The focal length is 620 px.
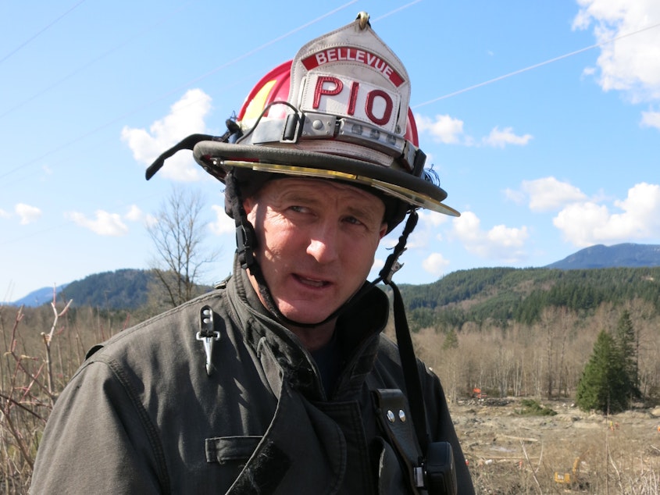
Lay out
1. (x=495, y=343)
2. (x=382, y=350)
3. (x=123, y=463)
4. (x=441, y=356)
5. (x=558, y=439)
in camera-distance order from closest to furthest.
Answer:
(x=123, y=463) → (x=382, y=350) → (x=558, y=439) → (x=441, y=356) → (x=495, y=343)

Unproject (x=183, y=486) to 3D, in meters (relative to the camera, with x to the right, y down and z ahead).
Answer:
(-0.37, 0.59, 1.53)

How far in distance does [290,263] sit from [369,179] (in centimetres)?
36

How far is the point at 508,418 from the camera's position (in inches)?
1719

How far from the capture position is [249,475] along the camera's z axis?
159cm

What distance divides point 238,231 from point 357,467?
0.83 m

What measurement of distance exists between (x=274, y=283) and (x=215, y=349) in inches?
11.2

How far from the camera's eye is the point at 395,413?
2102 millimetres

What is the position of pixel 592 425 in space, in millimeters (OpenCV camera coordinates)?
(16515, 11231, 38750)

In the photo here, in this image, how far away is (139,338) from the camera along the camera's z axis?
1.75 meters

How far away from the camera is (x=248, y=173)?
6.83 feet

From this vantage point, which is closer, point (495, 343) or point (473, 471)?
point (473, 471)

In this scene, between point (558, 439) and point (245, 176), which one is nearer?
point (245, 176)

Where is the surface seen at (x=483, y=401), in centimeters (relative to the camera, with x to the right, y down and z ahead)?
(1340, 1350, 5391)

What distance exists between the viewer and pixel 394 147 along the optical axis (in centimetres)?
206

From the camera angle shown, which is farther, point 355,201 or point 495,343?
point 495,343

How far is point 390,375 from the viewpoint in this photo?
7.84ft

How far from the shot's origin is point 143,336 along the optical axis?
1.77 m

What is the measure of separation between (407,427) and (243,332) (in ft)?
2.25

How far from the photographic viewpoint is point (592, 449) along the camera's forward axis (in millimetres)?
16844

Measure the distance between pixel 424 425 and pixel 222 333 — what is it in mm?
853

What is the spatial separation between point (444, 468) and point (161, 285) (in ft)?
110

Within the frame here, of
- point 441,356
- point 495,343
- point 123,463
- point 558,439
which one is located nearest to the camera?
point 123,463
